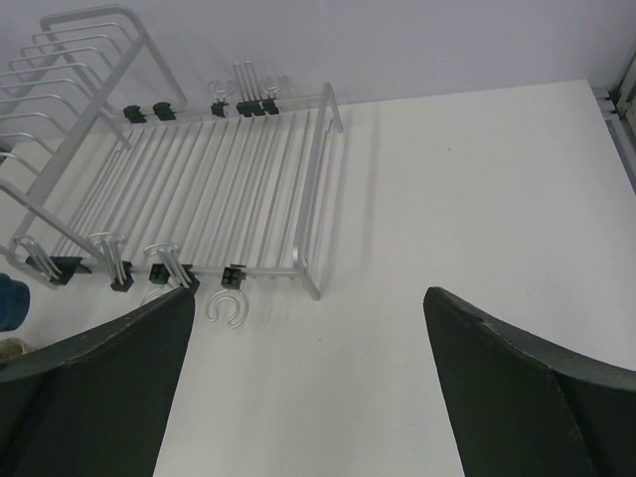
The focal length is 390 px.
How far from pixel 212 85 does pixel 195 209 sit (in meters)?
0.220

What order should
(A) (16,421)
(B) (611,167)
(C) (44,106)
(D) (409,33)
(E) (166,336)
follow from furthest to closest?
(C) (44,106) → (D) (409,33) → (B) (611,167) → (E) (166,336) → (A) (16,421)

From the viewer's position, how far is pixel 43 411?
0.223 ft

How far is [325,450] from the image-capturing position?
15.15 inches

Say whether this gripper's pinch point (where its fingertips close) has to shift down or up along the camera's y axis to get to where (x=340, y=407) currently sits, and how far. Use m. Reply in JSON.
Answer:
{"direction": "down", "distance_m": 0.152}

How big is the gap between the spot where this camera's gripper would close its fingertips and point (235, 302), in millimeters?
308

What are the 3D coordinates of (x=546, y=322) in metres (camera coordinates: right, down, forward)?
(0.239, 0.084, 0.404)

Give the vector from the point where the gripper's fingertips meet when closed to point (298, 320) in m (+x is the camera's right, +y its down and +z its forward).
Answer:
(-0.019, 0.074, 0.319)

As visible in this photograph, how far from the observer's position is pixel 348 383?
1.362ft

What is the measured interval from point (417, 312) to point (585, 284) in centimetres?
18.1

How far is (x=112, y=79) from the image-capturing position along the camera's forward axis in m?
0.477

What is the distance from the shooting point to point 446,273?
458mm

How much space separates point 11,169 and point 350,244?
2.446 ft

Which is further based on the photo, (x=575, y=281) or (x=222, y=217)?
(x=222, y=217)

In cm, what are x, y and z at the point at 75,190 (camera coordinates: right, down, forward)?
(-44.5, -9.5, 70.7)

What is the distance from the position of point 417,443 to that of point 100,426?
0.353m

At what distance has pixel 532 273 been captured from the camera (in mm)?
436

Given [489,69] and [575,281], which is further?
[489,69]

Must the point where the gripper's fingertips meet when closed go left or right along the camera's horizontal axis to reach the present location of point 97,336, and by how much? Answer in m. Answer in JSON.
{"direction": "left", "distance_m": 0.050}

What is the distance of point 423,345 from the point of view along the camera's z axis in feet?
1.375

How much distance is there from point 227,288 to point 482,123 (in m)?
0.436

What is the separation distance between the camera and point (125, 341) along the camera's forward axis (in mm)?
96

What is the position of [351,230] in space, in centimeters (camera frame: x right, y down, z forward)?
(4.5, -1.6, 52.2)

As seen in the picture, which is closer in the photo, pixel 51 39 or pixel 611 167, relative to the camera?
pixel 611 167

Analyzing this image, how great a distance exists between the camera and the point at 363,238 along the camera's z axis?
20.13 inches

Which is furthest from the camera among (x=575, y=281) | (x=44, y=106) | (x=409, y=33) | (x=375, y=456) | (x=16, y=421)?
(x=44, y=106)

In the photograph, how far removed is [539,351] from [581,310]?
0.393 metres
